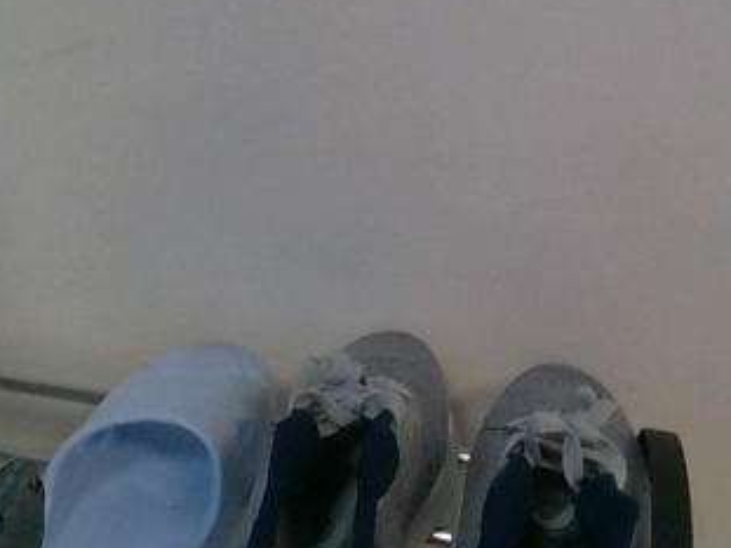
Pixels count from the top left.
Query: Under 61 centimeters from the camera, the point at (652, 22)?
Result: Yes
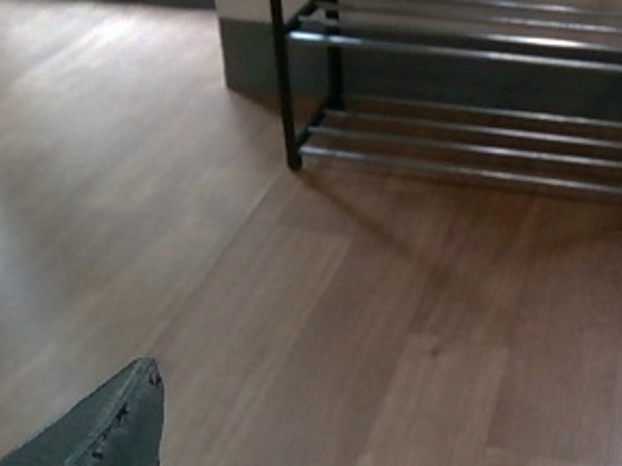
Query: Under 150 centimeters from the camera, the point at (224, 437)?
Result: Yes
